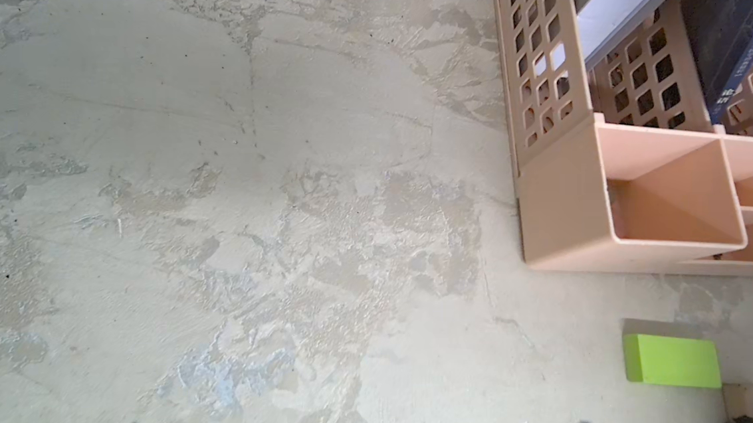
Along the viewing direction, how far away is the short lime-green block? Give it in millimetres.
298 mm
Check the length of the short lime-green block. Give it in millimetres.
63 mm
